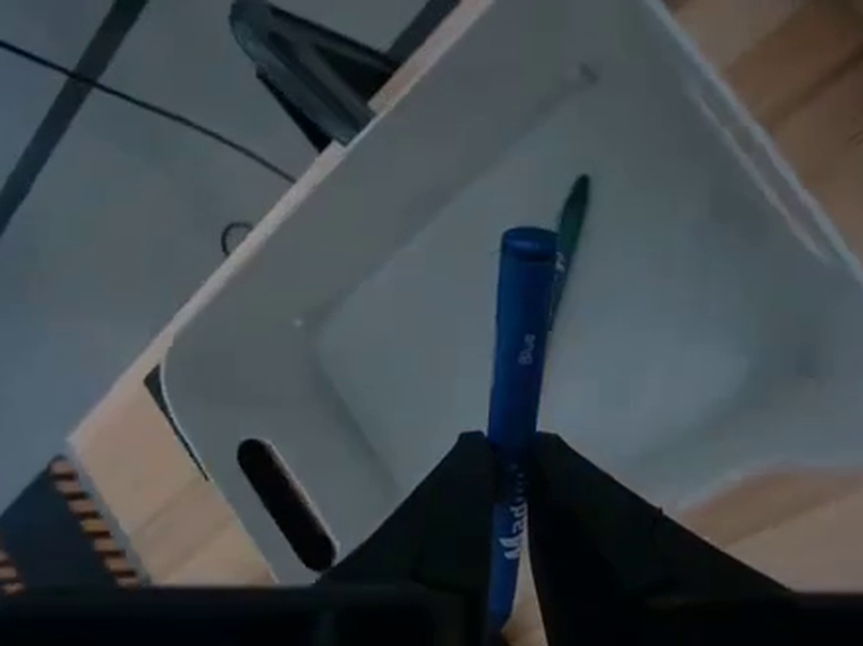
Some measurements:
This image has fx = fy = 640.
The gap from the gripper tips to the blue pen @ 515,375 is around 2 centimetres.
